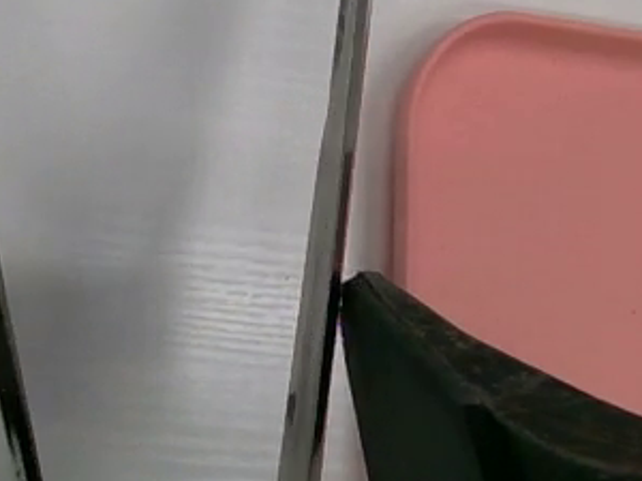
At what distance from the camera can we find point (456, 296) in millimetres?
228

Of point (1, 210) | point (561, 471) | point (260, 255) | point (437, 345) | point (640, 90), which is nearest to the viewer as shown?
point (561, 471)

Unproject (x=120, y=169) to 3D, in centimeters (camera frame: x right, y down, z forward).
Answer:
(-4.7, -1.7, 19.4)

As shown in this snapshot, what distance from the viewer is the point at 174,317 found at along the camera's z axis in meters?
0.198

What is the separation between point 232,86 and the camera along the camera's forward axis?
20.6cm

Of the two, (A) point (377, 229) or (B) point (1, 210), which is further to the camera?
(A) point (377, 229)

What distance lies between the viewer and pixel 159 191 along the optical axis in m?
0.197

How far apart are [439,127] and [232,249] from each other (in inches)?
2.60

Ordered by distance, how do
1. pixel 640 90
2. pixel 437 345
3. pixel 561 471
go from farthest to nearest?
pixel 640 90
pixel 437 345
pixel 561 471

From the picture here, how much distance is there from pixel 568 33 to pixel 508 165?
0.136 ft

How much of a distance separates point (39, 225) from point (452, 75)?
0.116m

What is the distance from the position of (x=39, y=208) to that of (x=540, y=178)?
0.445 feet

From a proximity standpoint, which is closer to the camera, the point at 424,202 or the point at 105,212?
the point at 105,212

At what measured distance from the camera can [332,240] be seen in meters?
0.212

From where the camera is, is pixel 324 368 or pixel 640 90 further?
pixel 640 90

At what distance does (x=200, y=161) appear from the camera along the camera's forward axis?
202 millimetres

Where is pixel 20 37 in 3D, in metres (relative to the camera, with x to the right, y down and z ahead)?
(-0.069, -0.047, 0.185)

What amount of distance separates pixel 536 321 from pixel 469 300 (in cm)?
2.1

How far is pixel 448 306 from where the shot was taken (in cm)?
22.7

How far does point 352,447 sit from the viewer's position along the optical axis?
21.6 centimetres

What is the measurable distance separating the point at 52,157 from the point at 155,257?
3.4cm

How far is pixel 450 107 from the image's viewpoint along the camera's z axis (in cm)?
23.0

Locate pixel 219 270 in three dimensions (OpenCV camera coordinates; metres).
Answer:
(-0.025, 0.007, 0.203)
